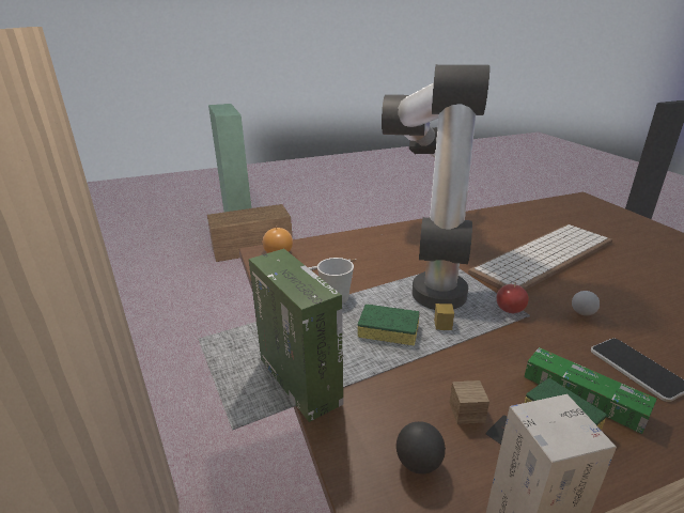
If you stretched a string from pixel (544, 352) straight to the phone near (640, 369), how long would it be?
171 mm
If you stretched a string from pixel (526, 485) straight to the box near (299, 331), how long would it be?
324 mm
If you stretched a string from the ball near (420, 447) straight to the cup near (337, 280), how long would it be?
421 mm
